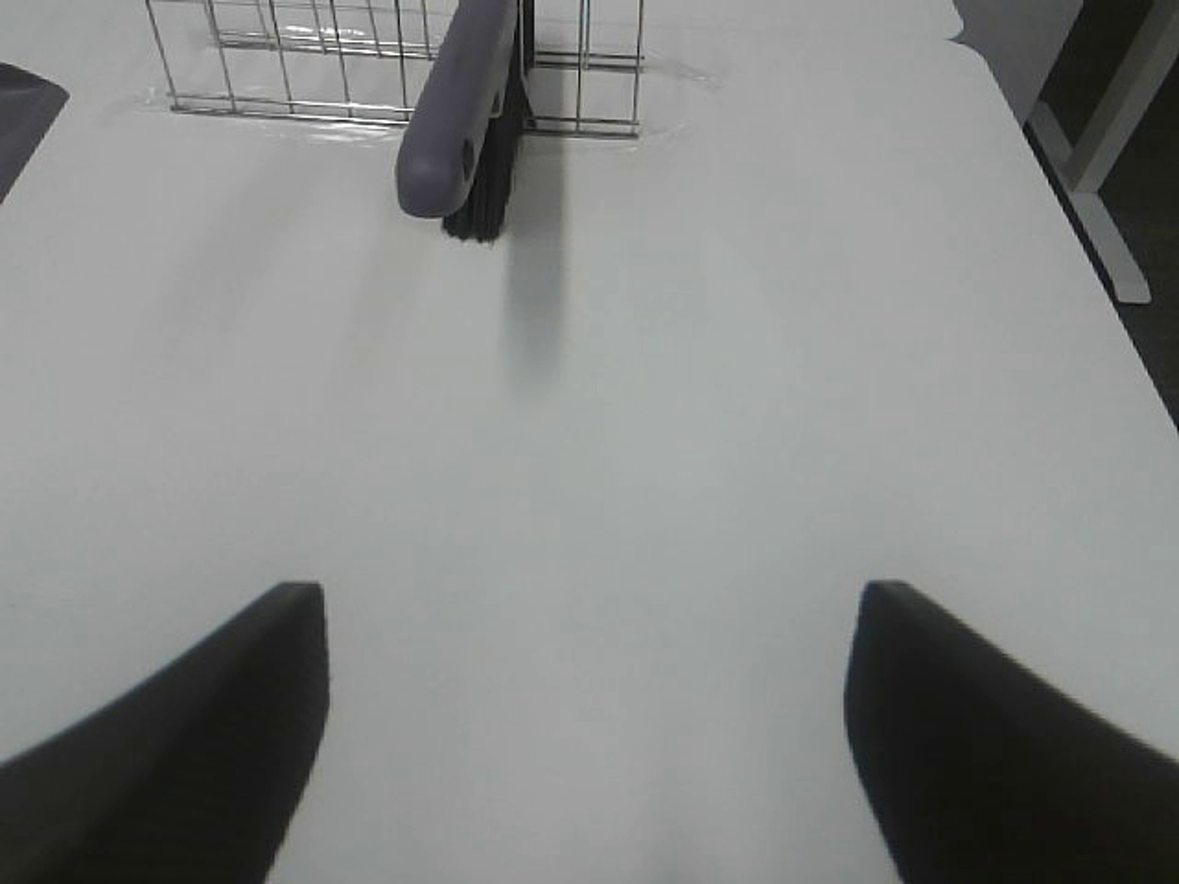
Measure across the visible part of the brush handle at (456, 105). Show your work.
Physical size: about 2.9 cm
Opposite edges: (423, 93), (489, 117)
Size in pixels = sqrt((489 - 423)^2 + (117 - 93)^2) = 70 px
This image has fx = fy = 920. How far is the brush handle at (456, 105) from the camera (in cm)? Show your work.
Distance from the camera = focal length * physical size / size in pixels = 920 * 2.9 / 70 = 38.1 cm
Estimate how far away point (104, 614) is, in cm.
36.6
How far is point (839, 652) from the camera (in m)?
0.369
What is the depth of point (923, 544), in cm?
40.4
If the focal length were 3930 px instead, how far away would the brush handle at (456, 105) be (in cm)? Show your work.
Distance from the camera = focal length * physical size / size in pixels = 3930 * 2.9 / 70 = 162.8 cm
